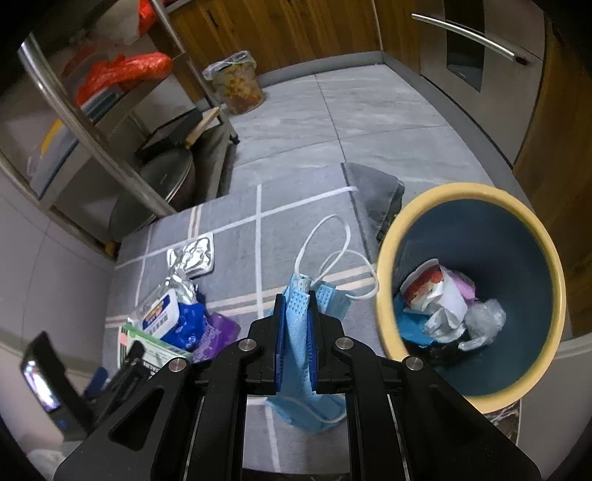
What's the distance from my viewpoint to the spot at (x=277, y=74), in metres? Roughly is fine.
1.06
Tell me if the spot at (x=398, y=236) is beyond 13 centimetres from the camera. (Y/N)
Y
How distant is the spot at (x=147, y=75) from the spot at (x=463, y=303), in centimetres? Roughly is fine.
76
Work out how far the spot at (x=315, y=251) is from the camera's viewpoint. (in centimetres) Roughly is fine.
27
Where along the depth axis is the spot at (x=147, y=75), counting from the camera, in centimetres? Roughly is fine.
32
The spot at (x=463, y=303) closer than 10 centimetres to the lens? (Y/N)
N
